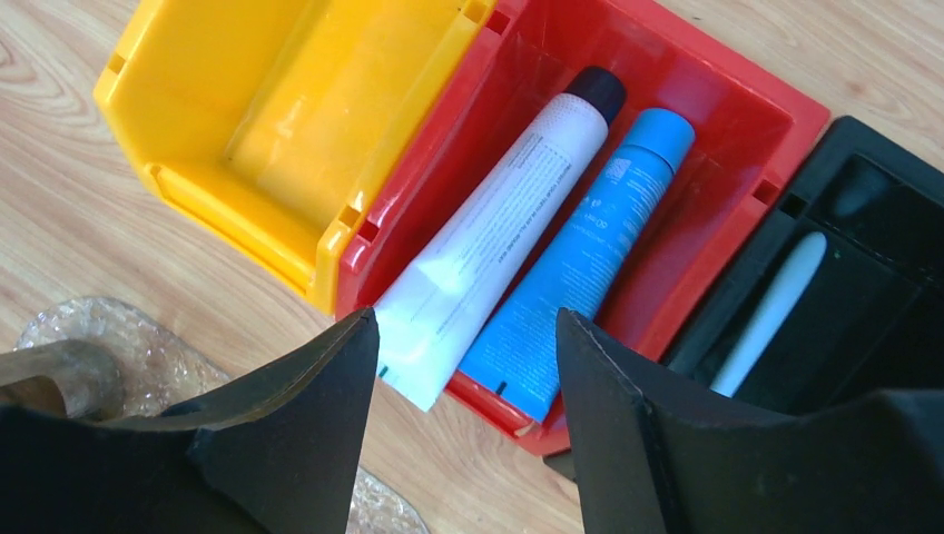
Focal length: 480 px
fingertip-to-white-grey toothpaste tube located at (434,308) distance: 2.4 inches
